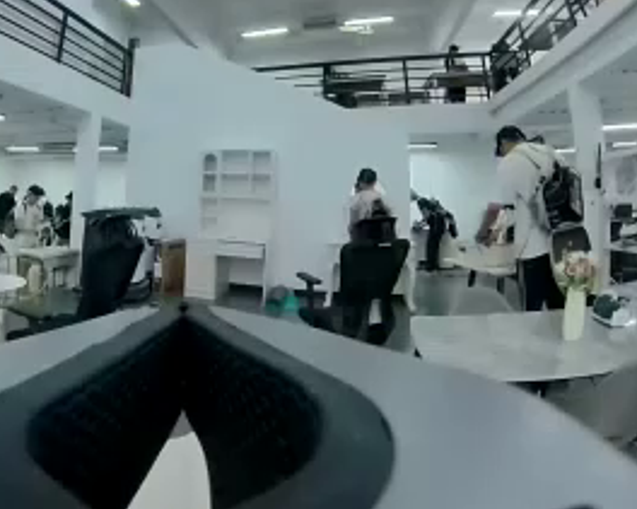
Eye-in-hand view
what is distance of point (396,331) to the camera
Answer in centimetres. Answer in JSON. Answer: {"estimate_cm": 385.8}
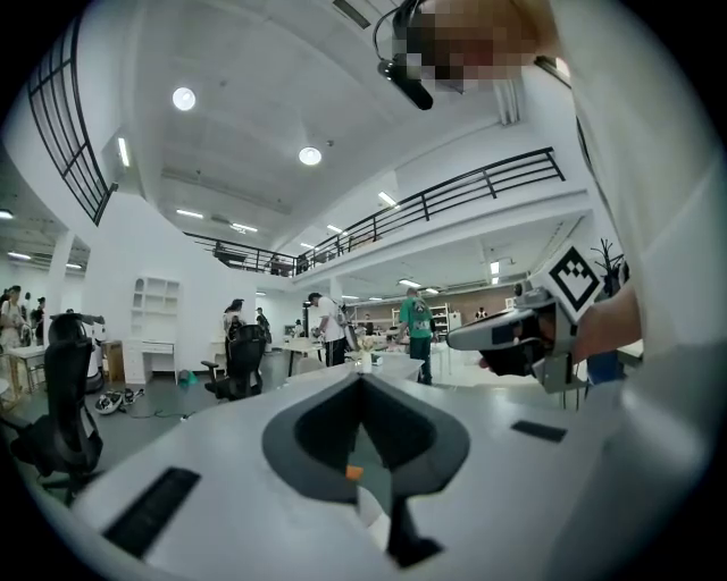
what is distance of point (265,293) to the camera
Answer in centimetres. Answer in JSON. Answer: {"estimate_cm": 604.4}
